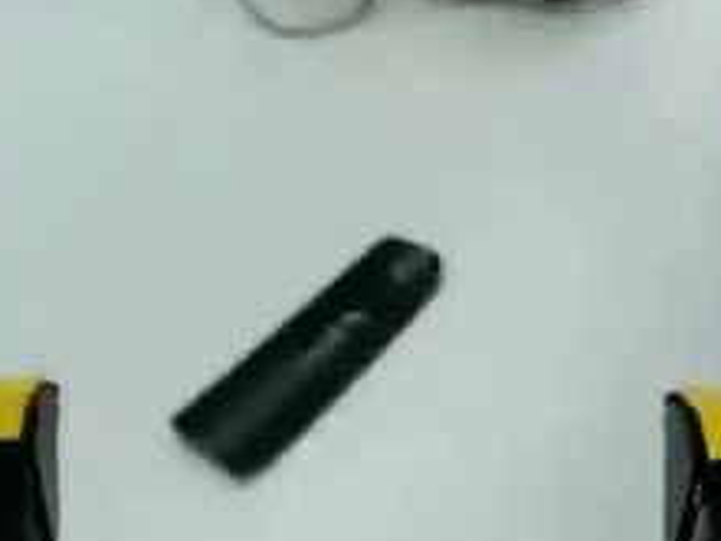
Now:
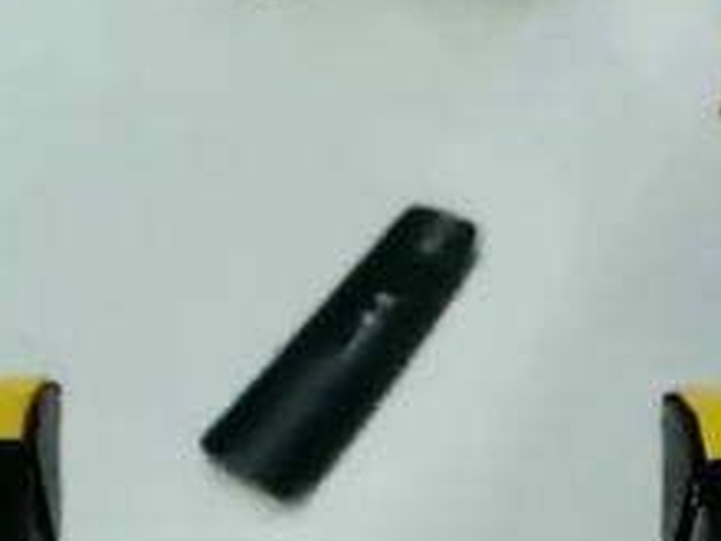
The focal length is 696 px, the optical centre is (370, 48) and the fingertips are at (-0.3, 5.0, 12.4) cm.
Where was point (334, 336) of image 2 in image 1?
[300, 342]
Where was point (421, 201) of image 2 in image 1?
[396, 234]
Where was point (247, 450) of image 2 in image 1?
[214, 434]
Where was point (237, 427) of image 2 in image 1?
[205, 413]
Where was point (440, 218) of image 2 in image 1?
[414, 249]
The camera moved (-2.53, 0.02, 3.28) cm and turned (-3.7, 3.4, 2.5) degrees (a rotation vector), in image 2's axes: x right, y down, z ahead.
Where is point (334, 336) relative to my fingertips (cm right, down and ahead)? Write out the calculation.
Same point in image 1: (300, 342)
Lens distortion: large, but it mostly cancels out here
With the camera's turn undone = (300, 342) rotated by (3.7, -3.4, -2.5) degrees = (272, 296)
Shift in x = 272 − 334 = -62 px
Pixels from centre = 272 − 370 = -98 px
Depth = (focal length × move right − pixels from centre × move ahead) ÷ shift = (696 × (-2.53) − (-98) × 3.28) ÷ (-62) = (-1760.88 − (-321.44)) ÷ (-62) = -1439.44 ÷ (-62) = 23.2 cm
Right of the camera ≈ -1.3 cm
Down from the camera ≈ 10.2 cm
Offset = (right, down, depth) − fingertips = (-1.3, 10.2, 23.2) − (-0.3, 5.0, 12.4) = (-1.0, 5.2, 10.8) cm
Would the fingertips close on that exact spot? no
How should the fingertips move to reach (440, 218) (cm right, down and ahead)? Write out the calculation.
Same point in image 1: (414, 249)
Lens distortion: small
With the camera's turn undone = (414, 249) rotated by (3.7, -3.4, -2.5) degrees = (380, 200)
Shift in x = 380 − 440 = -60 px
Pixels from centre = 380 − 370 = 10 px
Depth = (focal length × move right − pixels from centre × move ahead) ÷ shift = (696 × (-2.53) − 10 × 3.28) ÷ (-60) = (-1760.88 − 32.8) ÷ (-60) = -1793.68 ÷ (-60) = 29.9 cm
Right of the camera ≈ 3.1 cm
Down from the camera ≈ 7.4 cm
Offset = (right, down, depth) − fingertips = (3.1, 7.4, 29.9) − (-0.3, 5.0, 12.4) = (3.4, 2.4, 17.5) cm
Would the fingertips close on that exact spot? no
